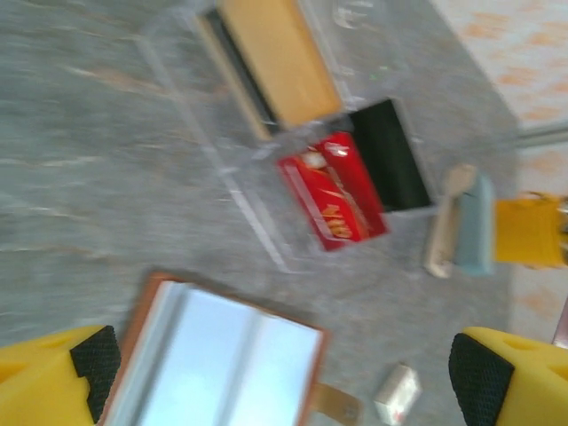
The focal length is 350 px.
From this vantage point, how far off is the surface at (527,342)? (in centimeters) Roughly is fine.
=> I'd say 8 centimeters.
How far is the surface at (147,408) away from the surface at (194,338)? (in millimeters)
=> It's about 45 millimeters.
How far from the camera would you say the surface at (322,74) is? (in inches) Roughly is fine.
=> 8 inches, roughly.
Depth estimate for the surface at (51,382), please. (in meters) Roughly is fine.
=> Roughly 0.07 meters.
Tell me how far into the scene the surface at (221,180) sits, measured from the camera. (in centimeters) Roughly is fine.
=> Around 25 centimeters.
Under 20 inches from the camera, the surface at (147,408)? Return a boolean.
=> true
